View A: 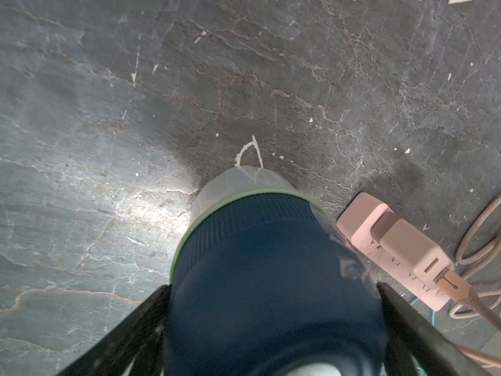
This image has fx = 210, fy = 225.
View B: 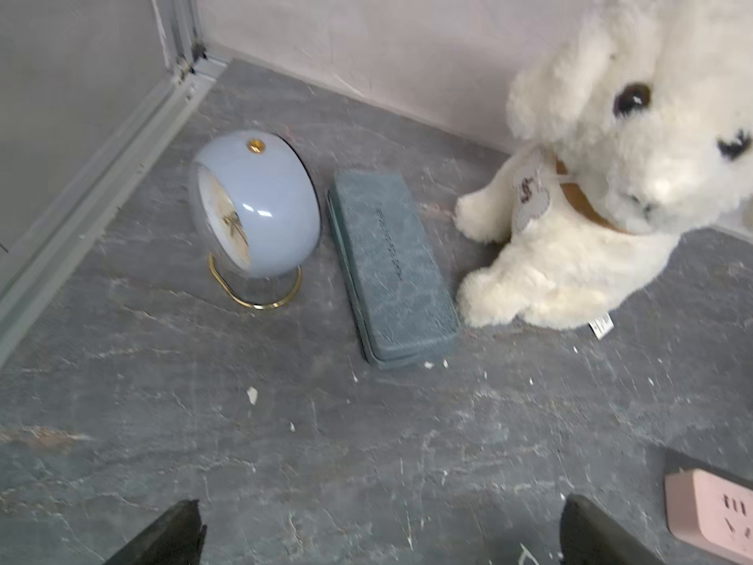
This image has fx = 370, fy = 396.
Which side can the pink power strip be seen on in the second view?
Right

